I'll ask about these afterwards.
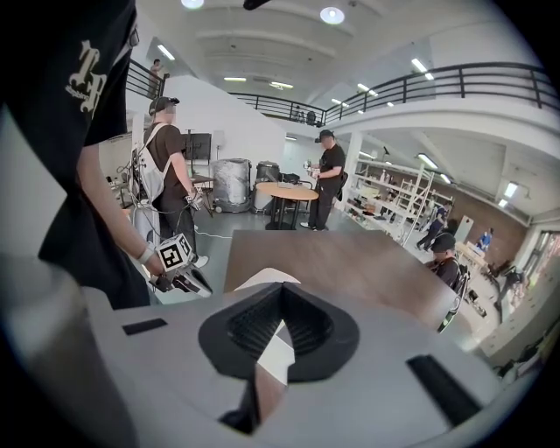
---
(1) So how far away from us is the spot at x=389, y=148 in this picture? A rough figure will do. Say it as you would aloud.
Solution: three hundred seventy-nine centimetres
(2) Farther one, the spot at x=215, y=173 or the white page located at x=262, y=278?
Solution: the spot at x=215, y=173
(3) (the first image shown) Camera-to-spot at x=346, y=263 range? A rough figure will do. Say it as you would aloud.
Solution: sixty centimetres
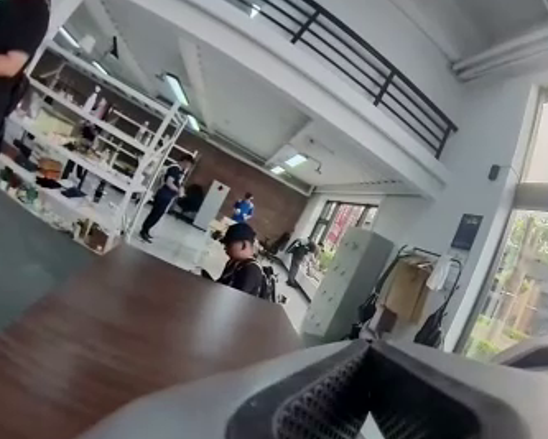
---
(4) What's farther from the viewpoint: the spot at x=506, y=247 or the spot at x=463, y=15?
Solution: the spot at x=463, y=15
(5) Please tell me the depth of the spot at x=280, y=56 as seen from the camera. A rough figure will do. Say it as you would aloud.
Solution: two hundred forty-two centimetres
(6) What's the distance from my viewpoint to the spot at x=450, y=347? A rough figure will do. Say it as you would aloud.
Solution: one hundred ninety-nine centimetres
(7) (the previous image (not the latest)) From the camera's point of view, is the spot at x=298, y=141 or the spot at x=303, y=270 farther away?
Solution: the spot at x=298, y=141
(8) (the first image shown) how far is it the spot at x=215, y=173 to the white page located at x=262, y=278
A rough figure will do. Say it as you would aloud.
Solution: two hundred fifty-six centimetres
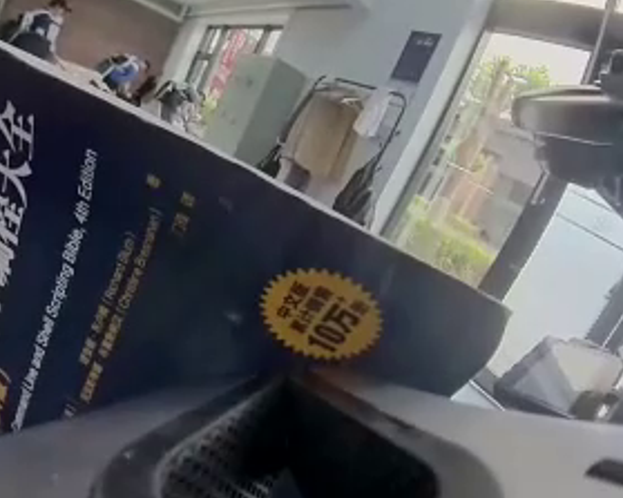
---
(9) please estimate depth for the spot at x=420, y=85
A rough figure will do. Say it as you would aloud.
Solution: two hundred thirty-six centimetres
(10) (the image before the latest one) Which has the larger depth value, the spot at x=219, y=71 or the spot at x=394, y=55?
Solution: the spot at x=219, y=71
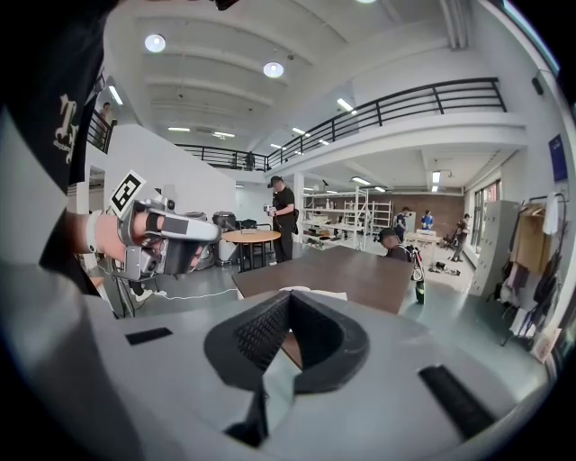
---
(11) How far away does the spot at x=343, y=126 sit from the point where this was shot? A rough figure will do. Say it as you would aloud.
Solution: two hundred ninety-three centimetres
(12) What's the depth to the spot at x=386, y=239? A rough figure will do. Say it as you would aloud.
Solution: one hundred forty-seven centimetres
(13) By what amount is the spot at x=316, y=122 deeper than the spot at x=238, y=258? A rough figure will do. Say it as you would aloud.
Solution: two hundred sixty-nine centimetres
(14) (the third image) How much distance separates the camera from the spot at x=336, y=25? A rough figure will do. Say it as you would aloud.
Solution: three hundred two centimetres
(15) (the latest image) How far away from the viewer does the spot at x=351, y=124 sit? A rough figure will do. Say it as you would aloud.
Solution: two hundred seventy-three centimetres
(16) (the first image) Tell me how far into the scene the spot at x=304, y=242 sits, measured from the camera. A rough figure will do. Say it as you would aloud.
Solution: seventy-two centimetres
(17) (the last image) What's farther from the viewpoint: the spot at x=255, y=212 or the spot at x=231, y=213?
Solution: the spot at x=255, y=212
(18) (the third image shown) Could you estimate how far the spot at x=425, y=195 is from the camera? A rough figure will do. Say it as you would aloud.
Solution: two hundred seventy-one centimetres
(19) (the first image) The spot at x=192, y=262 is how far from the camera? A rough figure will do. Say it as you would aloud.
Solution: thirty-five centimetres
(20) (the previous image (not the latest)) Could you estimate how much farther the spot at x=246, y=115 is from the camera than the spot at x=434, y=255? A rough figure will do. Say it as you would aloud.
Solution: forty-nine centimetres
